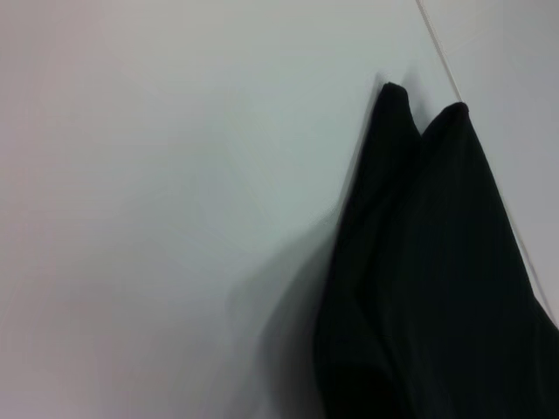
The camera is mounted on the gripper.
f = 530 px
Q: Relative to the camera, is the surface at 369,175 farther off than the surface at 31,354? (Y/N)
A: Y
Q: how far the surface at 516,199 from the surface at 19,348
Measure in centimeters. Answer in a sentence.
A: It's about 37.6 cm.
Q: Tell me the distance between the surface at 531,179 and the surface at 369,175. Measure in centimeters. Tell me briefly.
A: Roughly 27.6 cm.
